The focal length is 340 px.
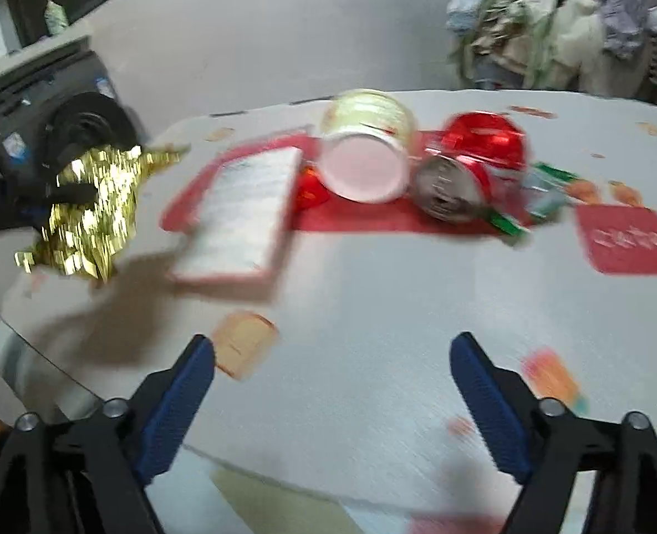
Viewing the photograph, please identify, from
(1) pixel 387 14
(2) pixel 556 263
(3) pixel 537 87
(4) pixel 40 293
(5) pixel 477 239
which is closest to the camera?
(2) pixel 556 263

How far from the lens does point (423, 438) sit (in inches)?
5.62

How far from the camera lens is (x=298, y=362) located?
190 millimetres

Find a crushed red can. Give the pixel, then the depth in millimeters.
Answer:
[466, 166], 202 millimeters

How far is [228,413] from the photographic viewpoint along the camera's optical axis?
175 millimetres

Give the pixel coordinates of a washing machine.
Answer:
(56, 116)

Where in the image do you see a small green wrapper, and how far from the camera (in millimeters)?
(544,193), 209 millimeters

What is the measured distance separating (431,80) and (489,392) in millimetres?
1214

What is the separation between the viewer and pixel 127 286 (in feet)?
0.92

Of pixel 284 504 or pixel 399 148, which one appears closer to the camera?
pixel 284 504

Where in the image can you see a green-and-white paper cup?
[366,143]

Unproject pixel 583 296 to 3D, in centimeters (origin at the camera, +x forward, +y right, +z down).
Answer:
(16.5, 15.5, 2.1)

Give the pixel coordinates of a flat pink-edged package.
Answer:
[244,215]

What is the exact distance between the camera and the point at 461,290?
0.20 metres

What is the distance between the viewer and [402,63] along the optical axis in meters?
1.00

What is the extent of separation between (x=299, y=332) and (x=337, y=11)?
43.47 inches

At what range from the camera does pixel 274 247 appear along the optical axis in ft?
0.76

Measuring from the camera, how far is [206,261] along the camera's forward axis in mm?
245

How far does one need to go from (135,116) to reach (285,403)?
4.658 feet

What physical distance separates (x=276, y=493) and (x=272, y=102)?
4.037 ft

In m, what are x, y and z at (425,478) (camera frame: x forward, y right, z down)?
(0.129, 0.043, 0.097)

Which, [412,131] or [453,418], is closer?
[453,418]
